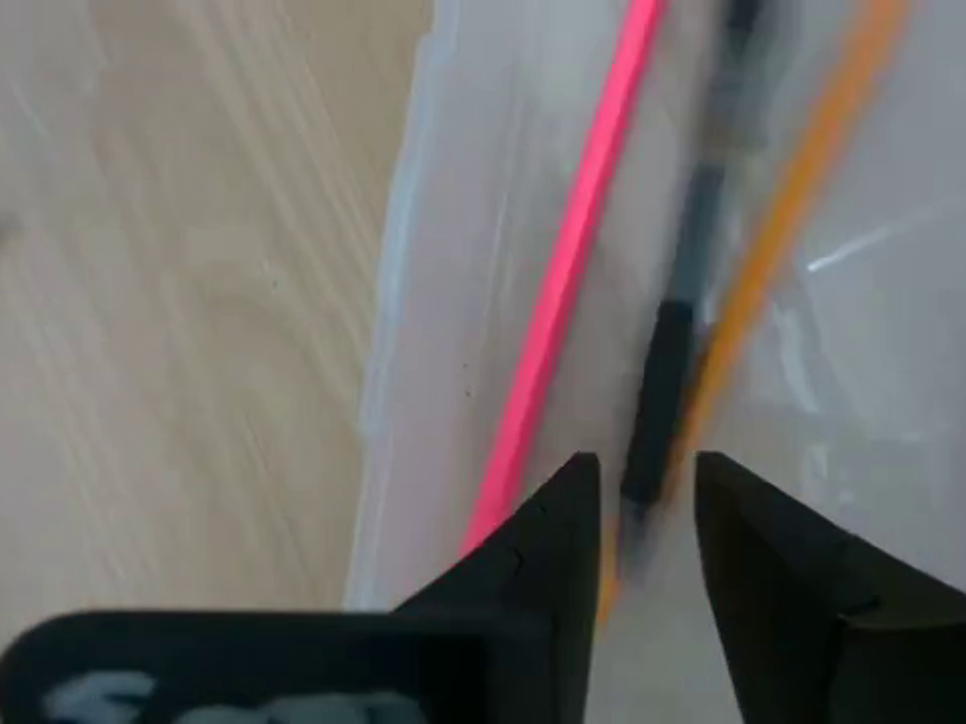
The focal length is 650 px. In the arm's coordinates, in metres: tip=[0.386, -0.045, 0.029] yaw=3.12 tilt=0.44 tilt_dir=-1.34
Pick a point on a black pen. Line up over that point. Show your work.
Black pen: pixel (665, 363)
Where the gripper would land: (648, 461)
Error right in the image ≈ 0.004 m
Error up in the image ≈ 0.021 m
Image right, in the arm's axes = (cos(yaw), sin(yaw)) = (cos(3.12), sin(3.12)) = (-1.000, 0.022)
Image up, in the arm's axes = (-sin(yaw), cos(yaw)) = (-0.022, -1.000)
Move = error right · image right + error up · image up = 0.004 · (-1.000, 0.022) + 0.021 · (-0.022, -1.000) = (-0.004, -0.021) m
Target = tip + move = (0.386, -0.045) + (-0.004, -0.021) = (0.382, -0.066) m
Distance to move = √((-0.004)² + (-0.021)²) = 0.021 m
Lined up before the move (within 0.02 m)? 0.021 ≥ 0.02, so no
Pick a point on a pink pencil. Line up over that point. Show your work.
Pink pencil: pixel (564, 282)
Where the gripper would land: (648, 461)
Error right in the image ≈ -0.019 m
Error up in the image ≈ 0.040 m
Image right, in the arm's axes = (cos(yaw), sin(yaw)) = (cos(3.12), sin(3.12)) = (-1.000, 0.022)
Image up, in the arm's axes = (-sin(yaw), cos(yaw)) = (-0.022, -1.000)
Move = error right · image right + error up · image up = -0.019 · (-1.000, 0.022) + 0.040 · (-0.022, -1.000) = (0.018, -0.040) m
Target = tip + move = (0.386, -0.045) + (0.018, -0.040) = (0.404, -0.085) m
Distance to move = √(0.018² + (-0.040)²) = 0.044 m
Lined up before the move (within 0.02 m)? 0.044 ≥ 0.02, so no
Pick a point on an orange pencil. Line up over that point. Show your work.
Orange pencil: pixel (791, 202)
Where the gripper would land: (648, 461)
Error right in the image ≈ 0.031 m
Error up in the image ≈ 0.057 m
Image right, in the arm's axes = (cos(yaw), sin(yaw)) = (cos(3.12), sin(3.12)) = (-1.000, 0.022)
Image up, in the arm's axes = (-sin(yaw), cos(yaw)) = (-0.022, -1.000)
Move = error right · image right + error up · image up = 0.031 · (-1.000, 0.022) + 0.057 · (-0.022, -1.000) = (-0.032, -0.056) m
Target = tip + move = (0.386, -0.045) + (-0.032, -0.056) = (0.354, -0.101) m
Distance to move = √((-0.032)² + (-0.056)²) = 0.064 m
Lined up before the move (within 0.02 m)? 0.064 ≥ 0.02, so no
